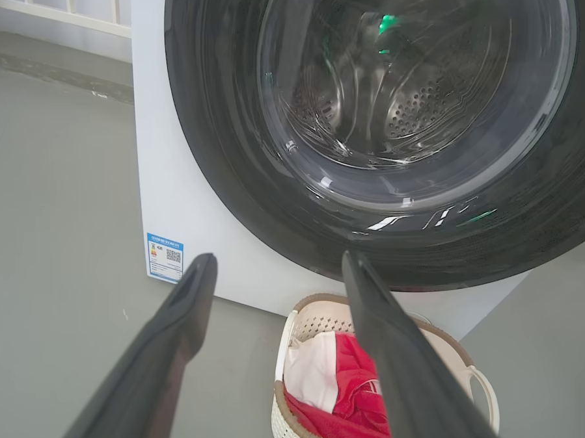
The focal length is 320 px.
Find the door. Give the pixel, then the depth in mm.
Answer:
[513, 242], 402 mm

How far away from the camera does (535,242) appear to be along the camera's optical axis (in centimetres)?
38.9

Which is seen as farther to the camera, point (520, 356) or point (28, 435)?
point (520, 356)

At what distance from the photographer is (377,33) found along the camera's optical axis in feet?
1.280

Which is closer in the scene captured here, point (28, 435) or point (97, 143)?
point (28, 435)

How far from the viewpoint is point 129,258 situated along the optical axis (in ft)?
2.265

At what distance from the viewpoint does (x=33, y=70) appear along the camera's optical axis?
1192mm

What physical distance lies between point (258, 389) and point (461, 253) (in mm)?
403

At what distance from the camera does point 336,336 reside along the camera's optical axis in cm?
58.6

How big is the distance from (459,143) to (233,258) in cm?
41.7

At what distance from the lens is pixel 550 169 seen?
1.204ft

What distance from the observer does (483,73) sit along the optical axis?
38.1cm

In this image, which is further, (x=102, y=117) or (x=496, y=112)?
(x=102, y=117)

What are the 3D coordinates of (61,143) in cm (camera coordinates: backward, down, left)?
(-94.8, -23.6, 71.4)

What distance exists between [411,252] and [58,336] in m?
0.600

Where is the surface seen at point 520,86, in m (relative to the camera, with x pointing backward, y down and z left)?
(-0.366, -0.150, -0.257)

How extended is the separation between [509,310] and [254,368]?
79.6cm

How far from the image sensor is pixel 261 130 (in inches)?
17.19

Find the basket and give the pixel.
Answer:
[318, 303]
